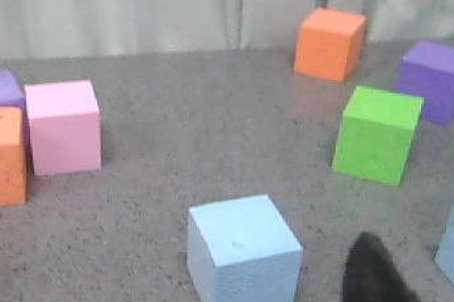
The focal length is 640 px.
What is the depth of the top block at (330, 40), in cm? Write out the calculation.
Physical span ≈ 7.9 cm
Edges: (323, 78), (336, 11)
Span in pixels = √((336 − 323)² + (78 − 11)²) = 68 px
Distance from the camera = focal length × physical span ÷ span in pixels = 640 × 7.9 ÷ 68 = 74.4 cm
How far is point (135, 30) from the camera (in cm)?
78.0
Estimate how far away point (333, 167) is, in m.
0.59
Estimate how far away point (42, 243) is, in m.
0.50
